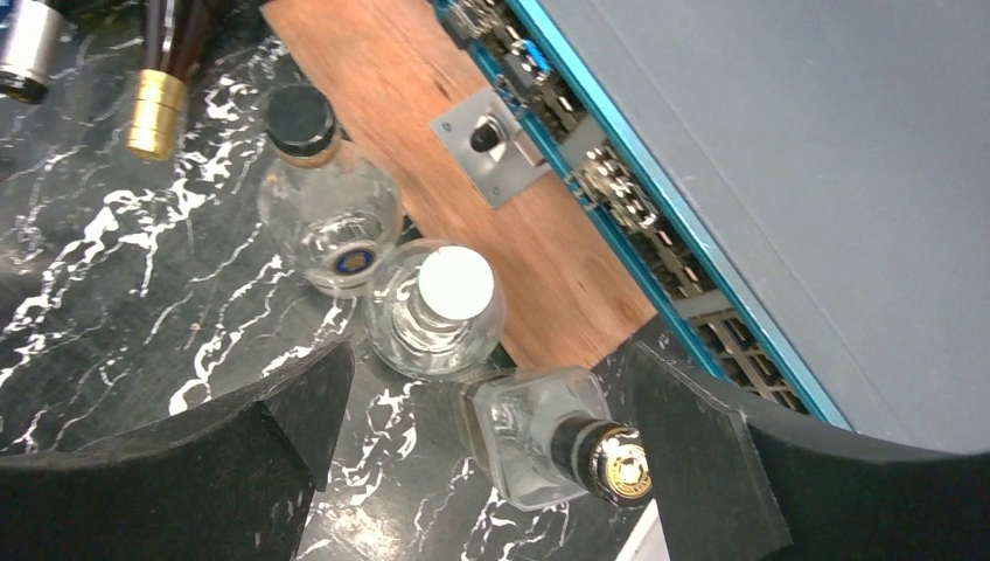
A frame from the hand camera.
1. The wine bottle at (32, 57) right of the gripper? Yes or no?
no
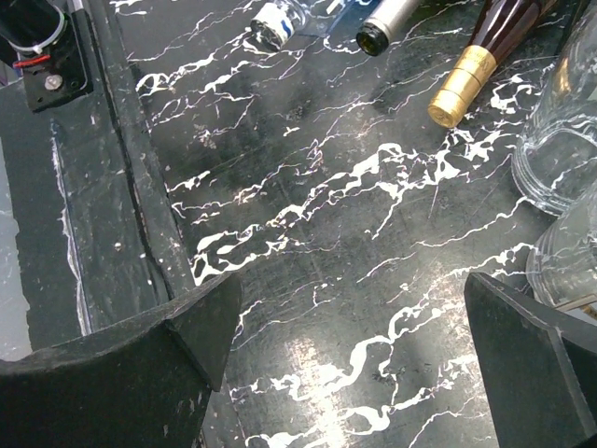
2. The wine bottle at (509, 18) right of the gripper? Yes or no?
yes
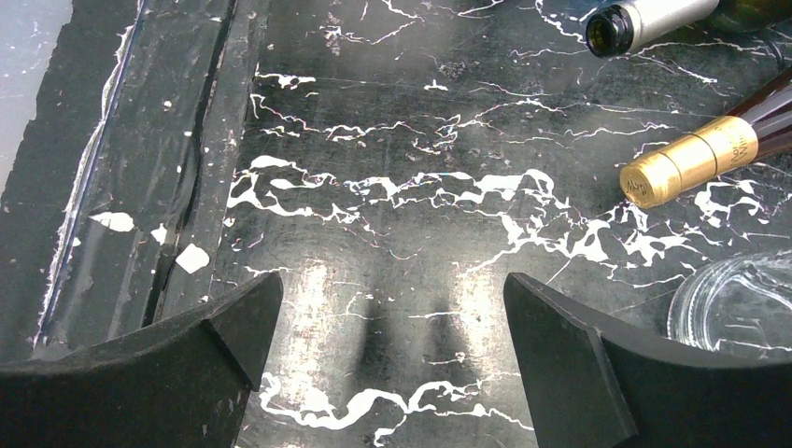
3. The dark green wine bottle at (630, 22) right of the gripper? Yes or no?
yes
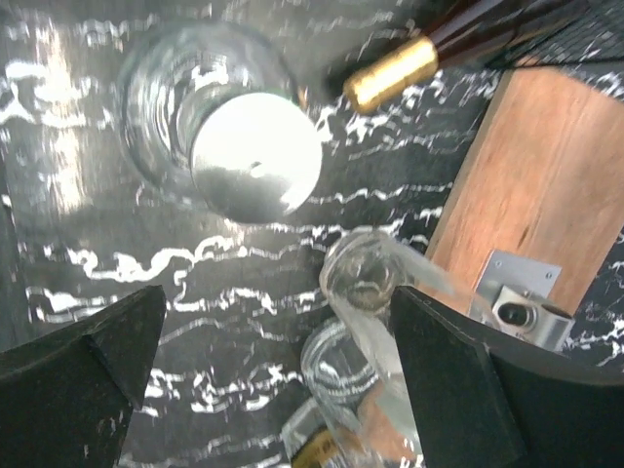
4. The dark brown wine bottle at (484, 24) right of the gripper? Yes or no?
yes
